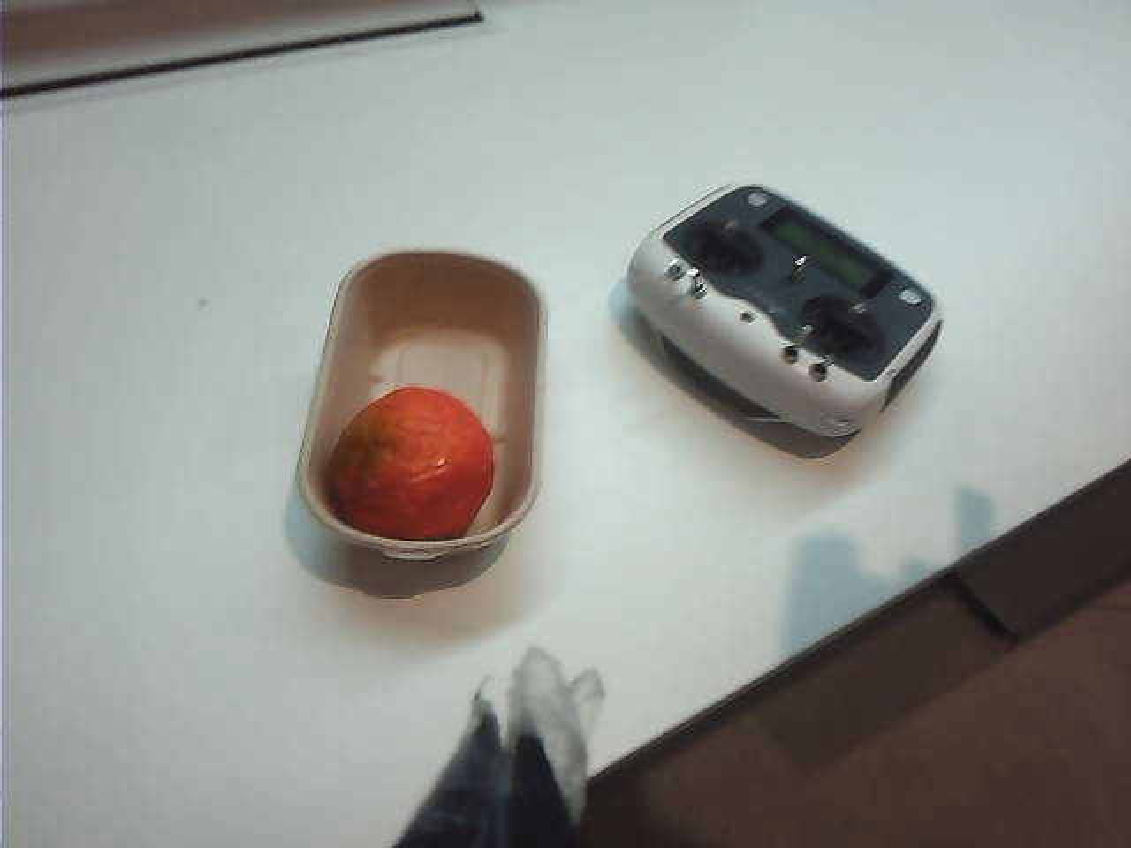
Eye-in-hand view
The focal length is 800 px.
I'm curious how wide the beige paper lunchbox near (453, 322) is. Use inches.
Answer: Best guess: 4.4 inches.
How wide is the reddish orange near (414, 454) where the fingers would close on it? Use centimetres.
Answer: I'd estimate 7.6 centimetres.
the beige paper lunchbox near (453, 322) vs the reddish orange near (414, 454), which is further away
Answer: The more distant is the beige paper lunchbox.
